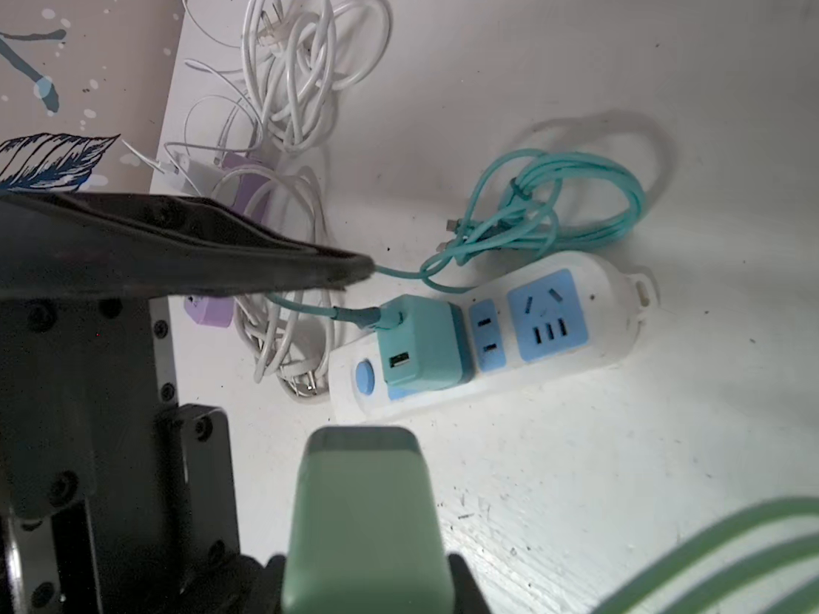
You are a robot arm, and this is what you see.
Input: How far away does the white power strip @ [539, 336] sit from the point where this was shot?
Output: About 0.237 meters.
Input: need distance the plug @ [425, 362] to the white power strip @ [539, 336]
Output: About 0.056 meters.
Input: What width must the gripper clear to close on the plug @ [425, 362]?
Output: About 0.046 meters.
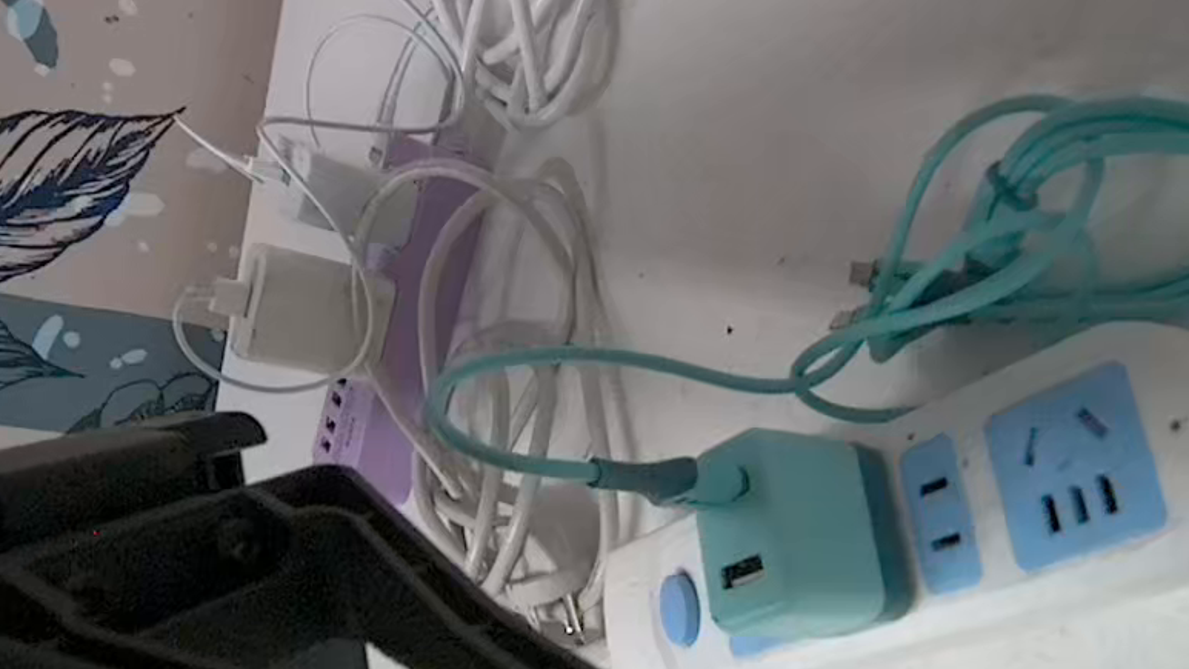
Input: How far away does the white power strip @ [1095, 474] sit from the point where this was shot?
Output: About 0.215 meters.
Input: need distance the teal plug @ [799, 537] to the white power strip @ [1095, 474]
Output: About 0.062 meters.
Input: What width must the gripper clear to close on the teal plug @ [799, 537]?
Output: About 0.046 meters.
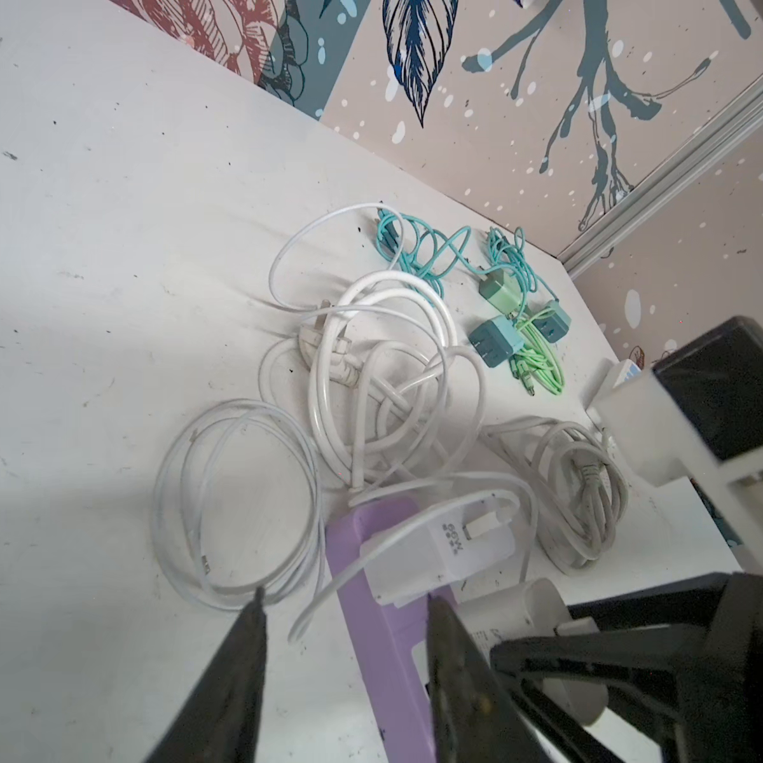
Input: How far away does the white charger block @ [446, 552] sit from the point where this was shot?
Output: About 0.179 meters.
